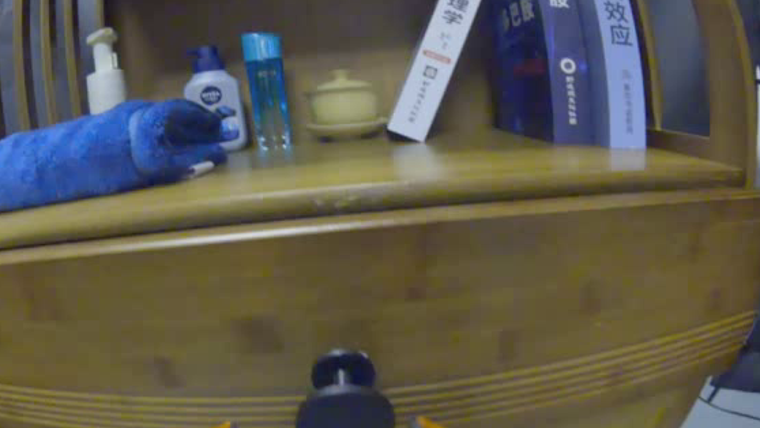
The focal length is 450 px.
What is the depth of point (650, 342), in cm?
20.7
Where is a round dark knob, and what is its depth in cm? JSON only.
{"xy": [345, 423], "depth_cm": 16.0}
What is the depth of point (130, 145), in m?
0.241
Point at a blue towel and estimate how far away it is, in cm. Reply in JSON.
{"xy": [132, 146], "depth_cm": 24.1}
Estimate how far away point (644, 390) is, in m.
0.228
